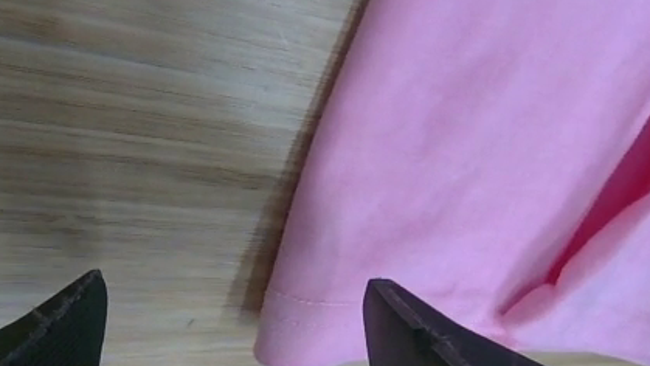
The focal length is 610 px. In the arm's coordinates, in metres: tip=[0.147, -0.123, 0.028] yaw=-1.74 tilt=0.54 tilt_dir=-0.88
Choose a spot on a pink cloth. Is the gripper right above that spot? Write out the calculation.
Pink cloth: pixel (528, 154)
Where the gripper would land: (210, 248)
Offset right in the image ≈ 0.105 m
Offset up in the image ≈ 0.014 m
Image right, in the arm's axes = (cos(yaw), sin(yaw)) = (cos(-1.74), sin(-1.74)) = (-0.168, -0.986)
Image up, in the arm's axes = (-sin(yaw), cos(yaw)) = (0.986, -0.168)
Move = offset right × image right + offset up × image up = 0.105 × (-0.168, -0.986) + 0.014 × (0.986, -0.168) = (-0.004, -0.106) m
New position = tip + move = (0.147, -0.123) + (-0.004, -0.106) = (0.143, -0.229) m
Length of the move = √((-0.004)² + (-0.106)²) = 0.106 m
Lined up (within 0.02 m)? 0.106 ≥ 0.02, so no
